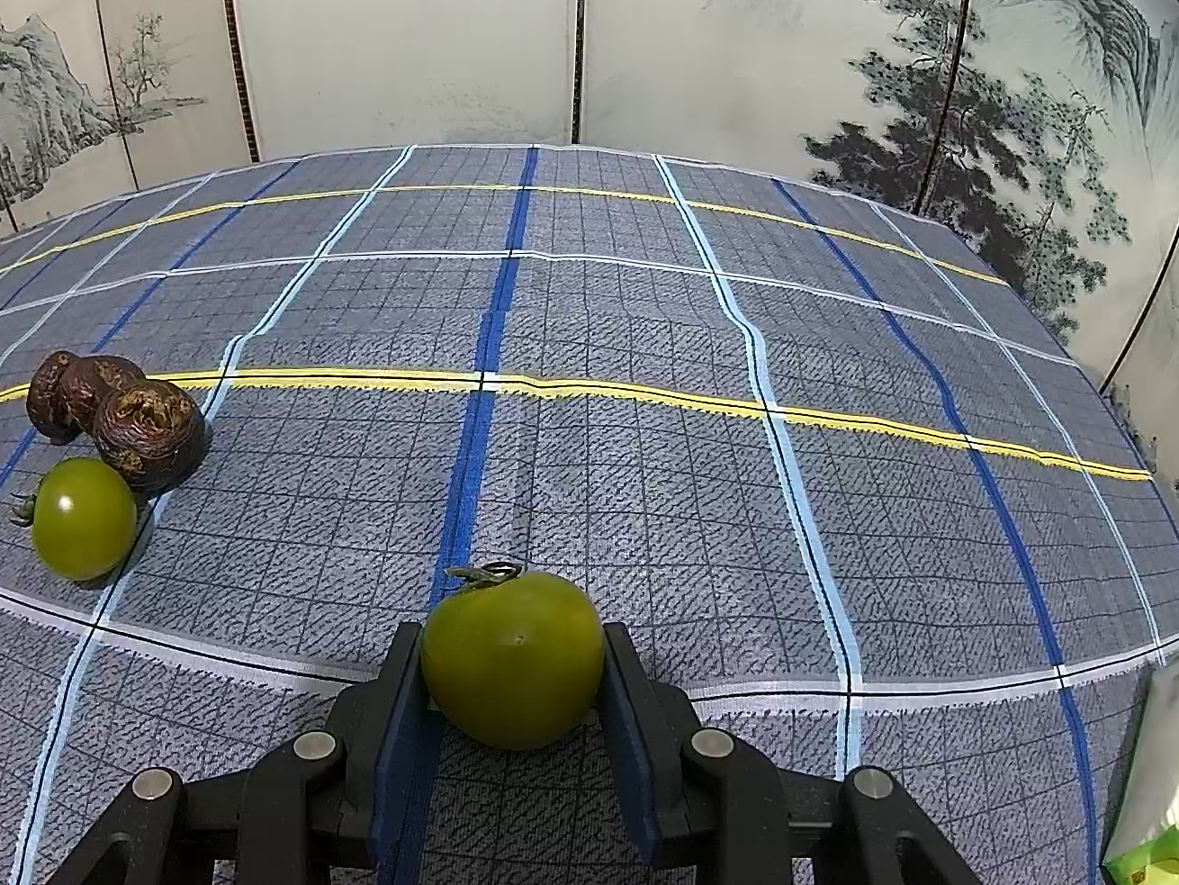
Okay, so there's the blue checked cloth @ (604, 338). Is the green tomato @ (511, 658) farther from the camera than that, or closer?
closer
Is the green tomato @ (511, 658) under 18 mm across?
no
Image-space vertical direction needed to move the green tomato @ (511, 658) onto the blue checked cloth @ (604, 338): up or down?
up
